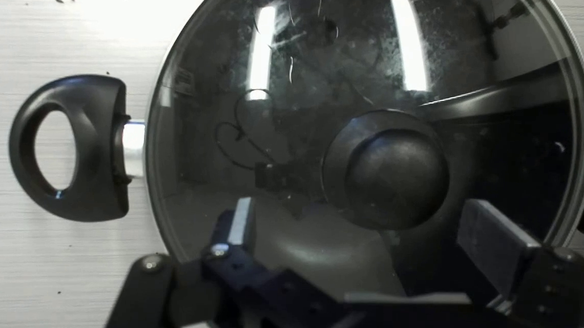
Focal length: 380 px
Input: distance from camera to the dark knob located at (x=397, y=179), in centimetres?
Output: roughly 17.4 cm
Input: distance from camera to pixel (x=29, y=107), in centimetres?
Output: roughly 19.5 cm
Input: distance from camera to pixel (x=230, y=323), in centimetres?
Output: roughly 11.3 cm
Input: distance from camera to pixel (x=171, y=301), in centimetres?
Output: roughly 9.8 cm
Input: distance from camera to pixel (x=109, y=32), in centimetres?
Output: roughly 29.7 cm
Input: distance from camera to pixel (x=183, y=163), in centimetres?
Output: roughly 20.5 cm
